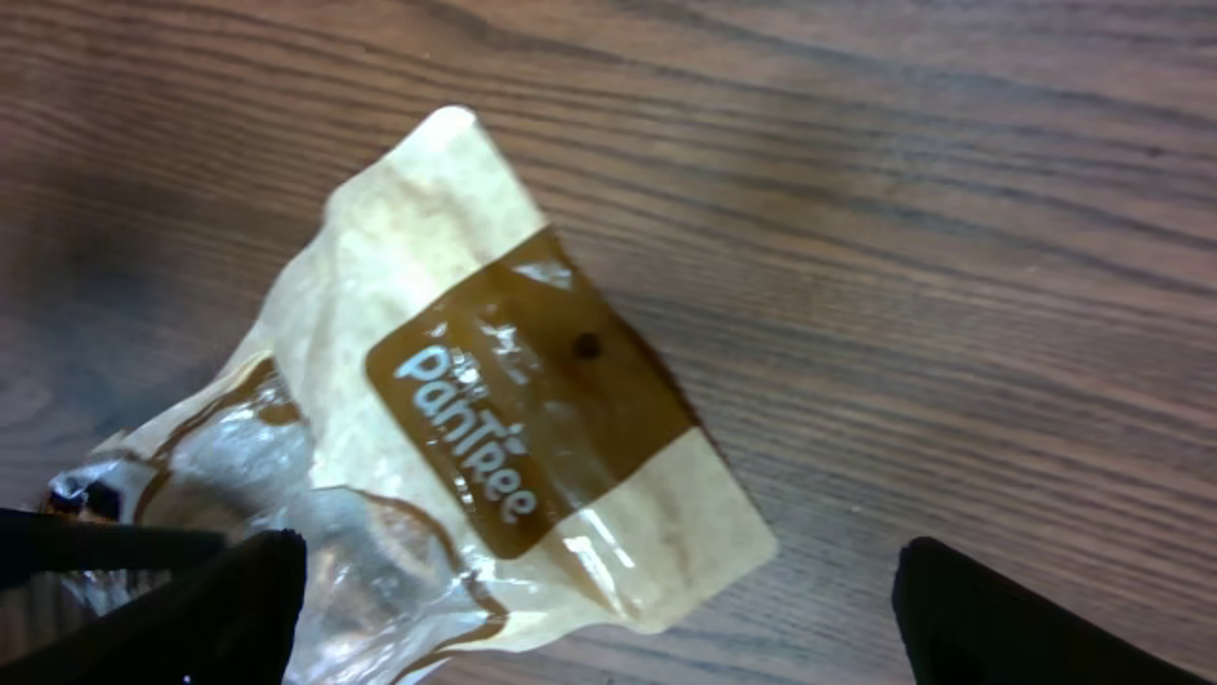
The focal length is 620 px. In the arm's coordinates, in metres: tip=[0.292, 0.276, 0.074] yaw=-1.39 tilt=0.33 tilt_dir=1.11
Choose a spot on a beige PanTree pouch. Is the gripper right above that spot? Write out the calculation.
Beige PanTree pouch: pixel (442, 419)
Going straight down, the gripper lands at: (683, 400)
Error right in the image ≈ -0.068 m
Error up in the image ≈ -0.008 m
Image right, in the arm's axes = (cos(yaw), sin(yaw)) = (cos(-1.39), sin(-1.39)) = (0.180, -0.984)
Image up, in the arm's axes = (-sin(yaw), cos(yaw)) = (0.984, 0.180)
Move = error right × image right + error up × image up = -0.068 × (0.180, -0.984) + (-0.008) × (0.984, 0.180) = (-0.020, 0.065) m
Goal = tip + move = (0.292, 0.276) + (-0.020, 0.065) = (0.272, 0.341) m
Length of the move = √((-0.020)² + 0.065²) = 0.068 m
Lined up (within 0.02 m)? 0.068 ≥ 0.02, so no
